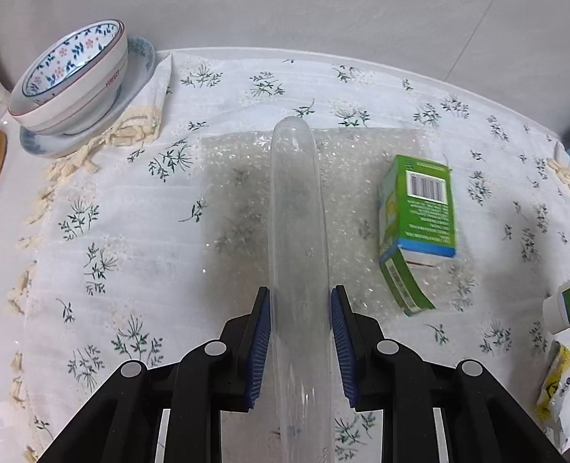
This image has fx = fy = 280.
Operator: how far away is the spot at (136,366) from the camera in this shot
1. 3.6 cm
2. 2.0 cm
3. 6.4 cm
Robot: 3. 6.4 cm
Operator: Would the spot at (510,158) be farther from the viewpoint than the spot at (249,156)?
1. Yes
2. No
Robot: 1. Yes
Operator: closer one? the spot at (459,72) / the spot at (136,162)
1. the spot at (136,162)
2. the spot at (459,72)
Robot: 1. the spot at (136,162)
Operator: Has the spot at (90,276) got more than 11 cm of space between it and the camera?
1. Yes
2. No
Robot: 1. Yes
Operator: How far away from the viewer does the spot at (179,19) sit?
1. 6.8 cm
2. 16.2 cm
3. 10.5 cm
4. 24.9 cm
Robot: 4. 24.9 cm
Operator: Q: distance between the spot at (249,156) and the spot at (136,366)?
1. 9.3 cm
2. 20.6 cm
3. 13.8 cm
Robot: 2. 20.6 cm
